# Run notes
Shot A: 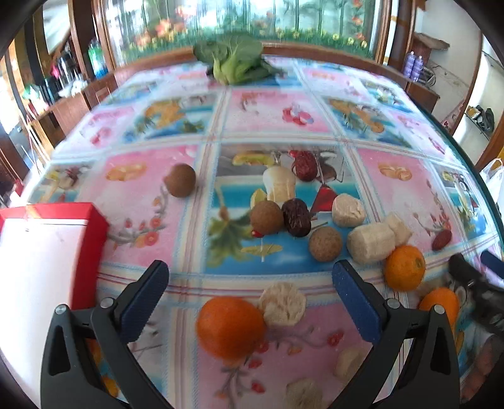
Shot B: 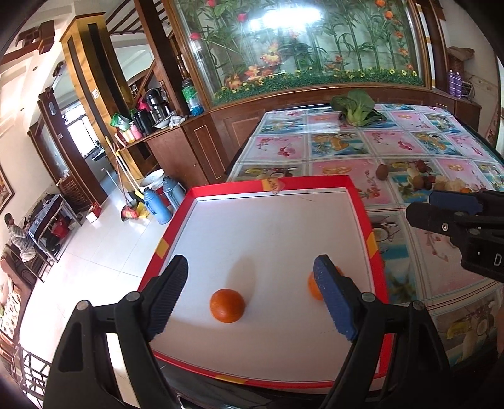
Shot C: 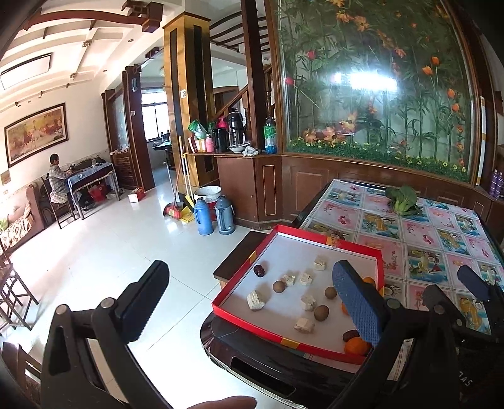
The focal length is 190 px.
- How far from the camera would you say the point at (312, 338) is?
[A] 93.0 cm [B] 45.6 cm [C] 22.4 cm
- C
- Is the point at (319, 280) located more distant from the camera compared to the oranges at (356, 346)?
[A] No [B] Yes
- B
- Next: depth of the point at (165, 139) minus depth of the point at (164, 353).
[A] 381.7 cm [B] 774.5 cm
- A
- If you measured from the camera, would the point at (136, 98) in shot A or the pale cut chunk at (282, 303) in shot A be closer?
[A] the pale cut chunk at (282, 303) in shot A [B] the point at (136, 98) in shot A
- A
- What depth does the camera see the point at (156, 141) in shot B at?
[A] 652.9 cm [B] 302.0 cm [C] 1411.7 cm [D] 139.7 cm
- D
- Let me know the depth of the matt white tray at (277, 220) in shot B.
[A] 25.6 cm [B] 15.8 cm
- A
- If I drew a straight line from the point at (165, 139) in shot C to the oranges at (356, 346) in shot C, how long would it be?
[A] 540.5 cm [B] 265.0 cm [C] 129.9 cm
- A
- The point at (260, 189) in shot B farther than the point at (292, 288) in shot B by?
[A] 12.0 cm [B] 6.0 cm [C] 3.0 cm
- A
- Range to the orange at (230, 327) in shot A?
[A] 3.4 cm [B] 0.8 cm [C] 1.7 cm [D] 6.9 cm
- D
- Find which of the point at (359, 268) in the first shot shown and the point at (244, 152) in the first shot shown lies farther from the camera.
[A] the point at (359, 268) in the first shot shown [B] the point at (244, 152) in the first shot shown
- B
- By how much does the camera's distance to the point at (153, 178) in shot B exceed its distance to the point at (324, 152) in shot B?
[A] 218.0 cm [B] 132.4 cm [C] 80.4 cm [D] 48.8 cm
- B
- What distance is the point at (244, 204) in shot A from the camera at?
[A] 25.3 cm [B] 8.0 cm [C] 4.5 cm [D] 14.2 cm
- D
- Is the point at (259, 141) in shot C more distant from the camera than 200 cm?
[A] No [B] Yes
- A
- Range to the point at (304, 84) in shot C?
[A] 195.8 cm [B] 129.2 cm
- B
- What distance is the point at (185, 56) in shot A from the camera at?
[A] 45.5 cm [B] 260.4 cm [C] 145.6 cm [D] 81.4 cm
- D
